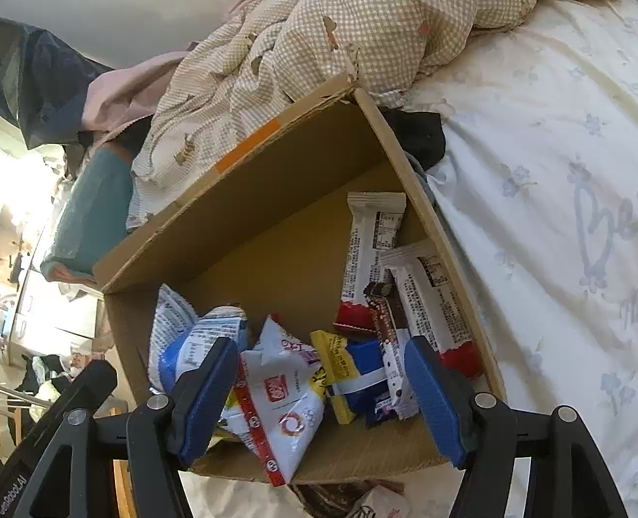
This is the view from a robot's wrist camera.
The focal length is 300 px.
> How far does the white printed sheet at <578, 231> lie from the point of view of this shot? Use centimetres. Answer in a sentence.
The range from the camera to the white printed sheet at <578, 231> is 15.8 centimetres.
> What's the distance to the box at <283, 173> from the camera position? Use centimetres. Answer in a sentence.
In camera coordinates, the box at <283, 173> has a depth of 18.4 centimetres.
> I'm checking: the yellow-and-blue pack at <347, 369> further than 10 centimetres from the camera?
Yes
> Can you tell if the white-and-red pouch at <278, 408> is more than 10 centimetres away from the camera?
Yes
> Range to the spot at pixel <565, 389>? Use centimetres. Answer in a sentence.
The depth at the spot at pixel <565, 389> is 13.0 centimetres.
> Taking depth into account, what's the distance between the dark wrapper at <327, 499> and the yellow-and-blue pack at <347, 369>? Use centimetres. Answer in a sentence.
Measured in 3D, the distance from the dark wrapper at <327, 499> to the yellow-and-blue pack at <347, 369> is 12.3 centimetres.
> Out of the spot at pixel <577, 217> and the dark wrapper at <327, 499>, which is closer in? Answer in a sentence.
When the spot at pixel <577, 217> and the dark wrapper at <327, 499> are compared by distance to the camera, the closer is the spot at pixel <577, 217>.
